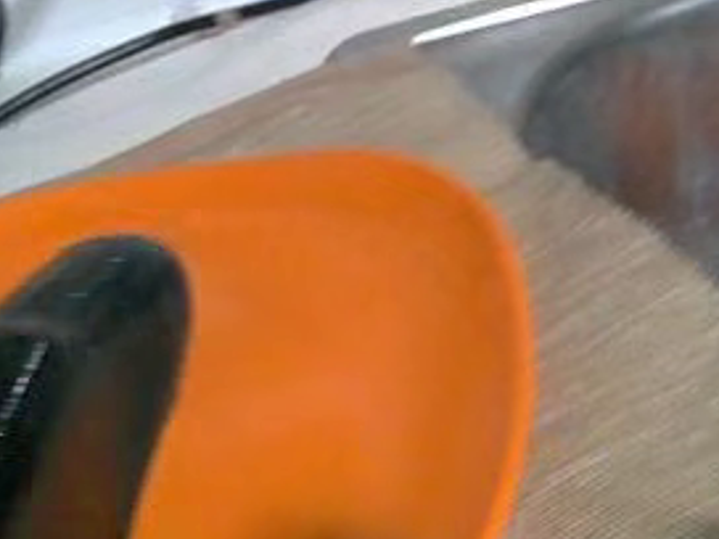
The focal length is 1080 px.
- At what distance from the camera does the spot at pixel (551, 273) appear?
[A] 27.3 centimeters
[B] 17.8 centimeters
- [A]
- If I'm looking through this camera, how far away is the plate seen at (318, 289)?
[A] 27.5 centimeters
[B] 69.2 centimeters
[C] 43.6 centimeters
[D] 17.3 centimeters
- [A]
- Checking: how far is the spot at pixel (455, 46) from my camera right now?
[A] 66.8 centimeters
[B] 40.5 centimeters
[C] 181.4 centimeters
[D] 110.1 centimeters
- [B]
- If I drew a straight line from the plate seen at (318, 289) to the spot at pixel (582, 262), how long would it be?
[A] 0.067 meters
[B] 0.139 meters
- [A]
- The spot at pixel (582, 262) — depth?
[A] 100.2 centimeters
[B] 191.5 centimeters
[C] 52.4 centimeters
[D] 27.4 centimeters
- [D]
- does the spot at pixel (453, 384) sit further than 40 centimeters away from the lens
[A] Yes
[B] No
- [B]
